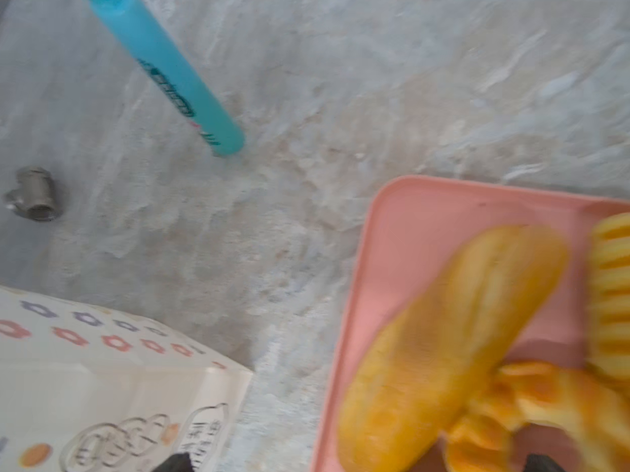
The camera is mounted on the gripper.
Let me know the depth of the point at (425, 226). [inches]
10.5 inches

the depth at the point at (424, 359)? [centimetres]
18.4 centimetres

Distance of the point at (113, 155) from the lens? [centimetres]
39.2 centimetres

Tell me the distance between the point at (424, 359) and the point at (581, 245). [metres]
0.149 metres

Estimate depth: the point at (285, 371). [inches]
10.4 inches

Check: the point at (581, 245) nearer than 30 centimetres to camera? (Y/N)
Y

